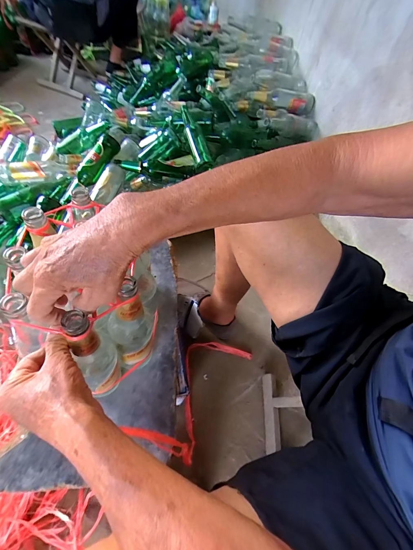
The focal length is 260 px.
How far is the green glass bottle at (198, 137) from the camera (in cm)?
92.6
